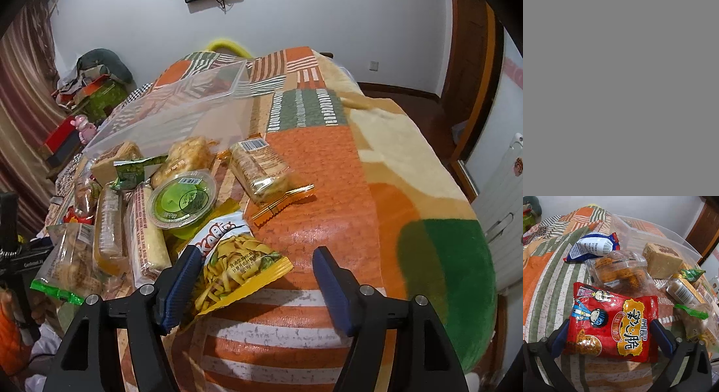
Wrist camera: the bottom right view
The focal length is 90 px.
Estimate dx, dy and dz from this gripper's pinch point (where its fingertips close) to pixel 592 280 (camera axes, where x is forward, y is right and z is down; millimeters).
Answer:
(14, -34, -56)

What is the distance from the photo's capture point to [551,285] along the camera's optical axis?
0.374 feet

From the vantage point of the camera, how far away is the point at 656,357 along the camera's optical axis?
0.283ft

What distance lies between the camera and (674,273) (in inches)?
6.48

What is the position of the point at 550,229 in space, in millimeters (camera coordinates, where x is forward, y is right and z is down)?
(275, -345, -327)

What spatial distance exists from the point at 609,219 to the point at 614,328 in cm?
58.1

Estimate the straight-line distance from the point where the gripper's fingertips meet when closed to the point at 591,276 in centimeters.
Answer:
7.6

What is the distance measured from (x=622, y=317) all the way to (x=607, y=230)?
379 mm

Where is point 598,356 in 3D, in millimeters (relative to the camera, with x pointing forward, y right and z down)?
(71, -20, 59)

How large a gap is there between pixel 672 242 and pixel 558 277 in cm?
22.5

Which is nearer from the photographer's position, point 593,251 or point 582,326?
point 582,326

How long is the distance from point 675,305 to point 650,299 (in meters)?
0.06

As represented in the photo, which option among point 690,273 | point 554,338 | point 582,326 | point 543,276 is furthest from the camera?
point 690,273

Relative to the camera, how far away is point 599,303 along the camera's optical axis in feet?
0.30

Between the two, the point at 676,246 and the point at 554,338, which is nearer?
the point at 554,338

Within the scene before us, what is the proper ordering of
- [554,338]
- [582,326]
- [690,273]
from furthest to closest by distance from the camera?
[690,273]
[582,326]
[554,338]

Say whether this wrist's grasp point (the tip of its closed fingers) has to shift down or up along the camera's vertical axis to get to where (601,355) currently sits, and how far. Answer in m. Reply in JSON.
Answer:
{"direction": "down", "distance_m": 0.024}

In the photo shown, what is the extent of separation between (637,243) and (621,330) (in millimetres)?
134

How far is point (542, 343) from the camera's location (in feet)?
0.16

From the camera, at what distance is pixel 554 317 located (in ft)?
0.32

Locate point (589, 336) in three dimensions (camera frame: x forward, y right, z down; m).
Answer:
(0.076, -0.028, 0.040)

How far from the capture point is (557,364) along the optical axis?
0.214ft

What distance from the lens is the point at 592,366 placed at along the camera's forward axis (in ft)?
0.25

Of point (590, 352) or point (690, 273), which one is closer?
point (590, 352)

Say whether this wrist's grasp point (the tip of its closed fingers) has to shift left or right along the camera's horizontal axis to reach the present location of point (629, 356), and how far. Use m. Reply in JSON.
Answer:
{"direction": "right", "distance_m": 0.022}

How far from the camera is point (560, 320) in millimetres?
100

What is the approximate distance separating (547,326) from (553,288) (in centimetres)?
6.0
